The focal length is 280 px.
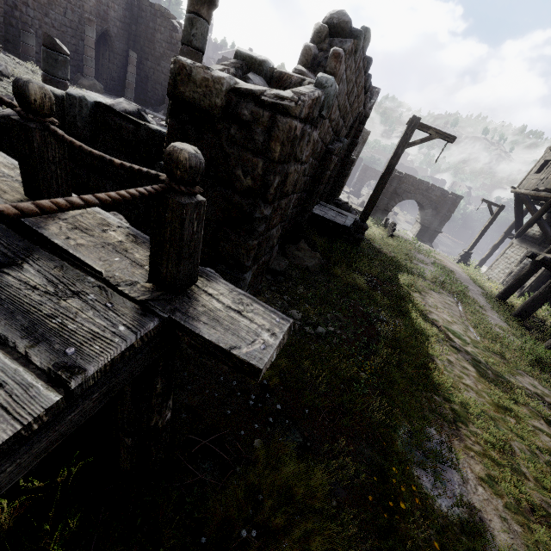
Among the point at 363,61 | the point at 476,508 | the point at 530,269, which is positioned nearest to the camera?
the point at 476,508

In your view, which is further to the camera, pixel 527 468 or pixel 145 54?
pixel 145 54

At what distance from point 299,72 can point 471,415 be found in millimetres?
6163

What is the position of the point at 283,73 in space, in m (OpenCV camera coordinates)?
(0.10, -2.58, 3.52)

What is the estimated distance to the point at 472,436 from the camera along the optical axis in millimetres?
3977

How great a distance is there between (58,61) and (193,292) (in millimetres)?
8388

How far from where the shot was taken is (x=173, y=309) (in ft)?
5.03

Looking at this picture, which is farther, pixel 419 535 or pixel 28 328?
pixel 419 535

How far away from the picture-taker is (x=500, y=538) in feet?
9.29

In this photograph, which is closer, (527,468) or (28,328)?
(28,328)

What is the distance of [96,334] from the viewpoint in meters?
1.26

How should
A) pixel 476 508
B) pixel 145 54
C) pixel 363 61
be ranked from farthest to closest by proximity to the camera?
pixel 145 54 > pixel 363 61 > pixel 476 508

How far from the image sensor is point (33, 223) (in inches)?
65.4

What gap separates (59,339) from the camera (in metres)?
1.18

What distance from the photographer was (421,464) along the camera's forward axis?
10.8ft

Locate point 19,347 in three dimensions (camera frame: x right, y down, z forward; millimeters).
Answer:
(-1023, 287, 1101)

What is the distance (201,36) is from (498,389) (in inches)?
355

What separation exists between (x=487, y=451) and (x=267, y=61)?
5989 millimetres

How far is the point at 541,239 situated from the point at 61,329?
2340 cm

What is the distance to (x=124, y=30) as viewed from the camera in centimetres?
2114

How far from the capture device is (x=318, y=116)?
345 centimetres

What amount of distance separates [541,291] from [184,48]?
1369 cm

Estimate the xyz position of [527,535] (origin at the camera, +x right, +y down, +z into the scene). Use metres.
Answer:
(2.72, 2.81, 2.98)
